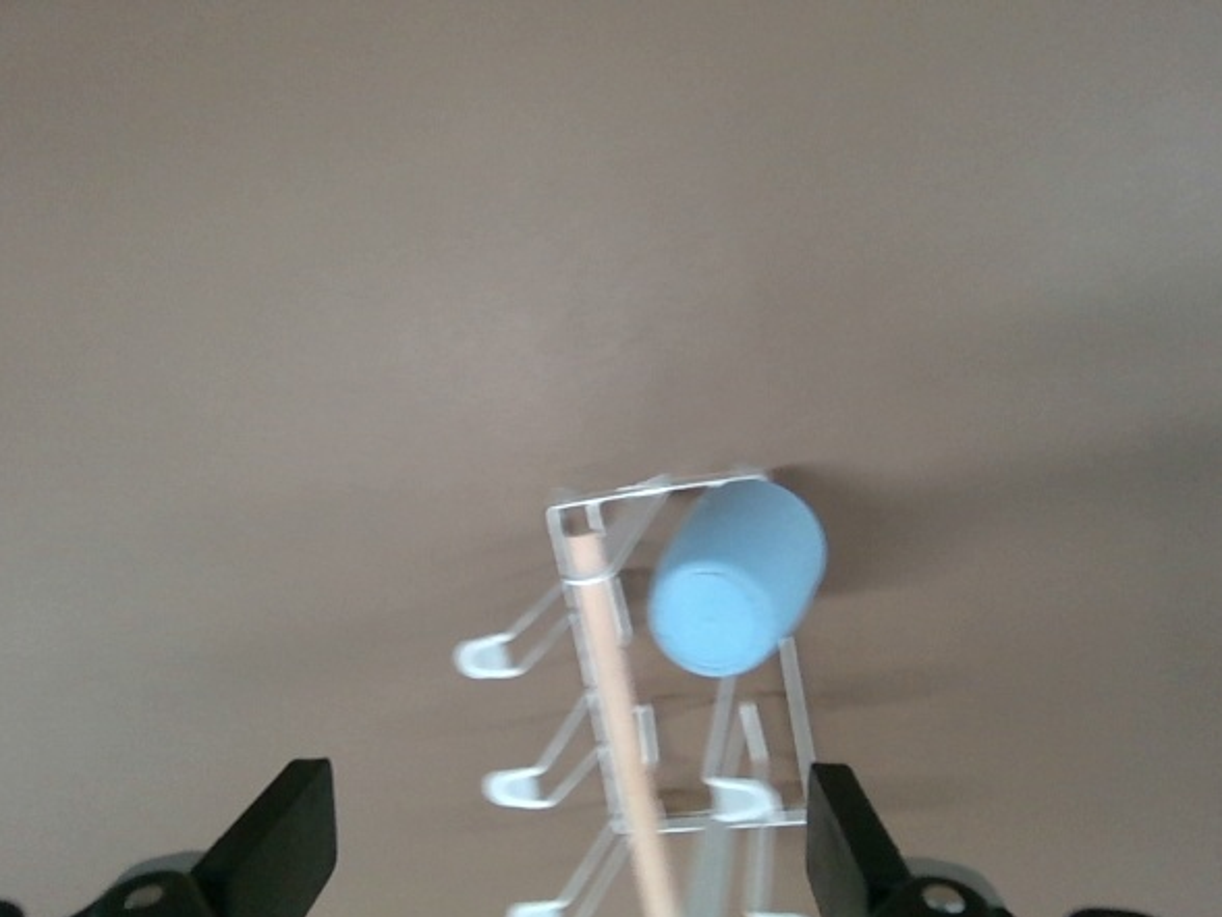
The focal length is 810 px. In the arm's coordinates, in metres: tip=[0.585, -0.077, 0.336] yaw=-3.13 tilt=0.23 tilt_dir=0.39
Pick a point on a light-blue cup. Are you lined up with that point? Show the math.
Light-blue cup: at (735, 579)
Where the gripper would land: (686, 581)
Offset right in the picture ≈ 0.021 m
Offset up in the picture ≈ 0.002 m
Picture right, in the arm's axes = (cos(yaw), sin(yaw)) = (cos(-3.13), sin(-3.13)) = (-1.000, -0.012)
Picture up, in the arm's axes = (-sin(yaw), cos(yaw)) = (0.012, -1.000)
Move = offset right × picture right + offset up × picture up = 0.021 × (-1.000, -0.012) + 0.002 × (0.012, -1.000) = (-0.021, -0.002) m
Target = tip + move = (0.585, -0.077) + (-0.021, -0.002) = (0.564, -0.079) m
Length of the move = √((-0.021)² + (-0.002)²) = 0.021 m
Lined up (within 0.02 m)? 0.021 ≥ 0.02, so no
